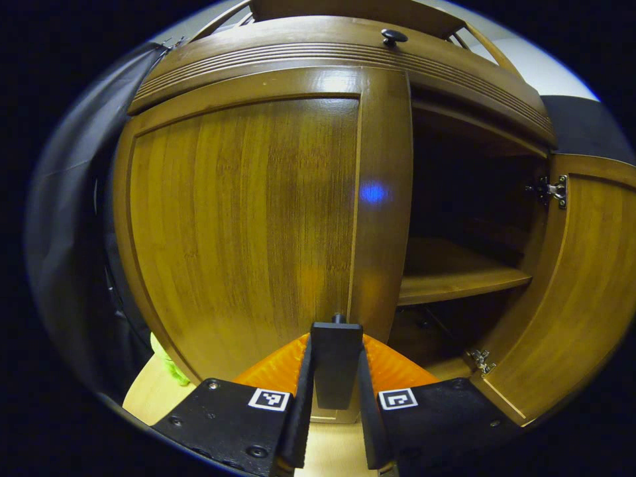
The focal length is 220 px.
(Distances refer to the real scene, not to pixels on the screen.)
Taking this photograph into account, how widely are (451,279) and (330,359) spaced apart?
170mm

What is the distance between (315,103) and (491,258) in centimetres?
34.5

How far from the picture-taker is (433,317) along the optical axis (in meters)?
0.435

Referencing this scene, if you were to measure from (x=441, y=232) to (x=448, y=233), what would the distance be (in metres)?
0.025

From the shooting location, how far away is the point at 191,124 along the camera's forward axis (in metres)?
0.115

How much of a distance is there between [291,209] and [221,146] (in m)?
0.070

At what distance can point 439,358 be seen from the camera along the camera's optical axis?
1.057 feet

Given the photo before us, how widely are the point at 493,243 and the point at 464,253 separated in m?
0.057

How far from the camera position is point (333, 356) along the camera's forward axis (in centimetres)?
11.3

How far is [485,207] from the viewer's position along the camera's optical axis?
28.3 centimetres

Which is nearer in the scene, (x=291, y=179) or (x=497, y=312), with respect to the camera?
(x=291, y=179)

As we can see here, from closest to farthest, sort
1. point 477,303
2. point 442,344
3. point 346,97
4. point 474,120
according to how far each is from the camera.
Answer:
point 346,97 < point 474,120 < point 477,303 < point 442,344

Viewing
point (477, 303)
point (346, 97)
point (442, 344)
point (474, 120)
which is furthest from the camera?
point (442, 344)

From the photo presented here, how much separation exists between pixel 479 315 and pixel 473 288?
0.678 ft

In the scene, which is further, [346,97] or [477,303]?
[477,303]

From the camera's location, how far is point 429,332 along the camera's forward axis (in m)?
0.408

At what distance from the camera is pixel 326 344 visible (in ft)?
0.371

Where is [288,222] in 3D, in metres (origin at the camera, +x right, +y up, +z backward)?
(-0.018, 0.011, -0.129)

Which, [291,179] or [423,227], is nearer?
[291,179]

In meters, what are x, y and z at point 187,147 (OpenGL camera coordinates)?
(-0.098, 0.075, -0.120)

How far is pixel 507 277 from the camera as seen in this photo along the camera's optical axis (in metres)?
0.186

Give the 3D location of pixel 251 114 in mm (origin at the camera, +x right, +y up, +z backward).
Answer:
(-45, 91, -111)

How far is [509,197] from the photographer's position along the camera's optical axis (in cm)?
22.1
